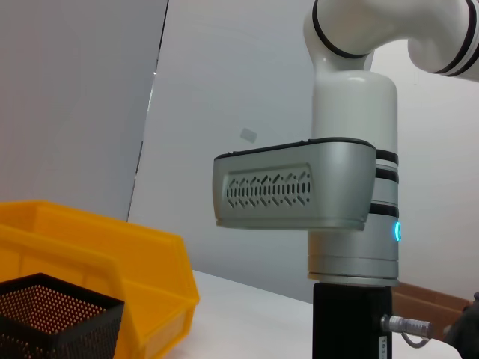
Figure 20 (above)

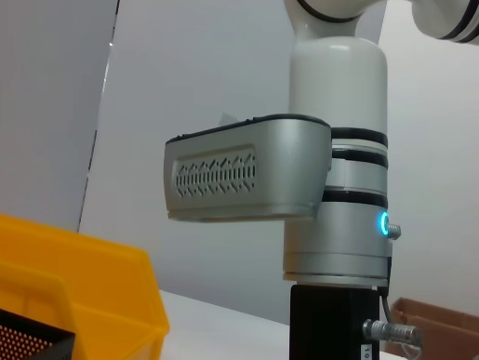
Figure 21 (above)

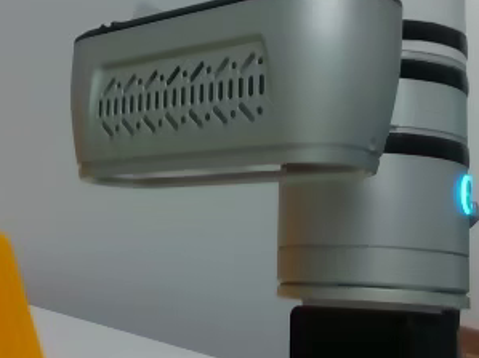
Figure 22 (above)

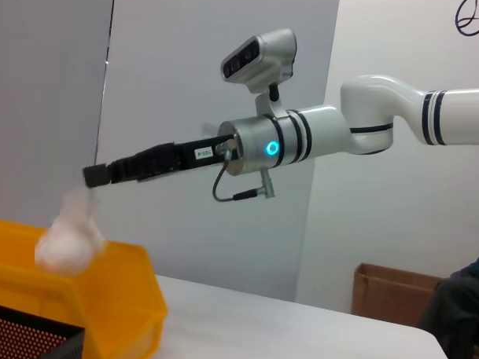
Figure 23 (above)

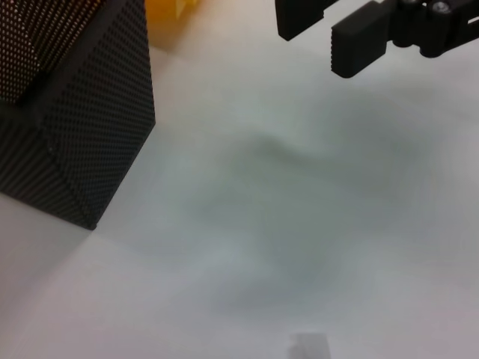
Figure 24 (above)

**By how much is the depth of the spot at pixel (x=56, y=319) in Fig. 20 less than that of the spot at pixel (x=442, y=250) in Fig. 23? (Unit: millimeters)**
2725 millimeters.

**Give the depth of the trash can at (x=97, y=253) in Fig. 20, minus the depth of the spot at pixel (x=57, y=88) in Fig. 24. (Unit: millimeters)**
226 millimeters.

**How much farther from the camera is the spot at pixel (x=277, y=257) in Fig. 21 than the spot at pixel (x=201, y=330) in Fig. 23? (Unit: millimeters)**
268 millimeters.

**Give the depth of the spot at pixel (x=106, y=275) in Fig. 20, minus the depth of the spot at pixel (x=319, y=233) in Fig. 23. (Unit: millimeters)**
-2673 millimeters.

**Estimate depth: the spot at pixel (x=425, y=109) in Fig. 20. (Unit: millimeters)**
About 2820 millimeters.

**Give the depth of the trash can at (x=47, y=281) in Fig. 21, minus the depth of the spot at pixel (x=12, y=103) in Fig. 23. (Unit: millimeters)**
-267 millimeters.

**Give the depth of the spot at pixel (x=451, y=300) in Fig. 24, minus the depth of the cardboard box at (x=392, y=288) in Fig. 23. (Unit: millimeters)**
-2866 millimeters.

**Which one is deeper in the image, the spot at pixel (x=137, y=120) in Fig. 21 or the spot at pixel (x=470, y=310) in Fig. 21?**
The spot at pixel (x=470, y=310) in Fig. 21.

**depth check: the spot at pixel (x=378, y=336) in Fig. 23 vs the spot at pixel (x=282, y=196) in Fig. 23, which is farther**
The spot at pixel (x=282, y=196) in Fig. 23.

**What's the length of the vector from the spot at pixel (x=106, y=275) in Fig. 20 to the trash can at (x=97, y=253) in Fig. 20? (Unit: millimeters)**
About 18 millimeters.

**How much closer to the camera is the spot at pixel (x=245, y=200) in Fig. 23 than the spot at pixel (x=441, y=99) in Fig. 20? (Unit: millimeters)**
1926 millimeters.

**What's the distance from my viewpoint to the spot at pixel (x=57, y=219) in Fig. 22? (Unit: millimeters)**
About 873 millimeters.

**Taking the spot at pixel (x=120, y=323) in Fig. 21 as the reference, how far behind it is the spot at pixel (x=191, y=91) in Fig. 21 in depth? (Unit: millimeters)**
About 386 millimeters.

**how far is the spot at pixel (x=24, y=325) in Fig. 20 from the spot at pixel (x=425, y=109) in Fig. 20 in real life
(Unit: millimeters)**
About 2923 millimeters.

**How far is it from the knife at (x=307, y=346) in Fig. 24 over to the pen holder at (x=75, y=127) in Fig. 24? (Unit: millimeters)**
About 144 millimeters.

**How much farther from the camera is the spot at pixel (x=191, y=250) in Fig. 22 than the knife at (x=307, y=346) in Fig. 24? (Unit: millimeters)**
668 millimeters.

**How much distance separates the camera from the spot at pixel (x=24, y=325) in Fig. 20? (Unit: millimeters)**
About 245 millimeters.

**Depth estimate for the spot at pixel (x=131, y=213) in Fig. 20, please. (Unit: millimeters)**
About 887 millimeters.

